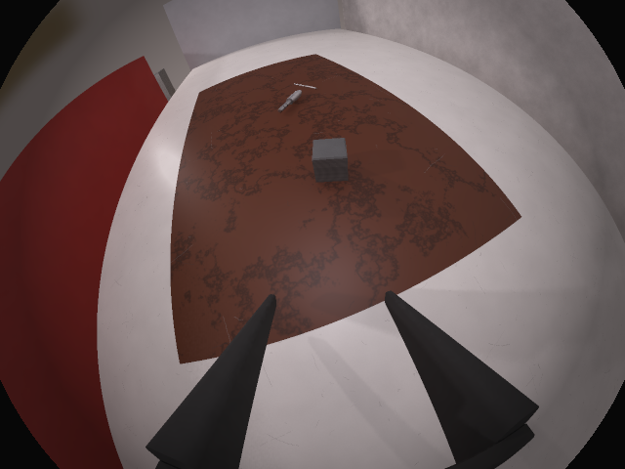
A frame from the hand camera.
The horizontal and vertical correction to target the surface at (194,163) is 162 mm to the left and 106 mm up.
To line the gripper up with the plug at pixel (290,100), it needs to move 43 mm to the left.
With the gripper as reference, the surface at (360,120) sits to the right.
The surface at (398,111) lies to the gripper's right.
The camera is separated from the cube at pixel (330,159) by 159 mm.
